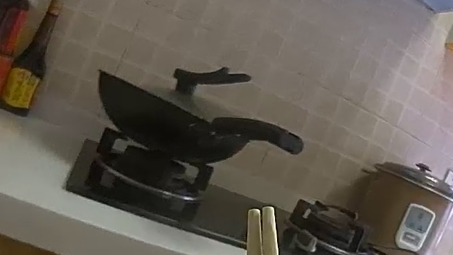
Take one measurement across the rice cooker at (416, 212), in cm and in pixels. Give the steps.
Actual size ≈ 25.1 cm
Edges: (365, 187), (445, 227)
Apparent size = √((445 - 365)² + (227 - 187)²) = 89 px
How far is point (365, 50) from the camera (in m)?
1.193
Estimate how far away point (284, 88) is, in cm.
113.8
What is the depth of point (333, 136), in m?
1.227
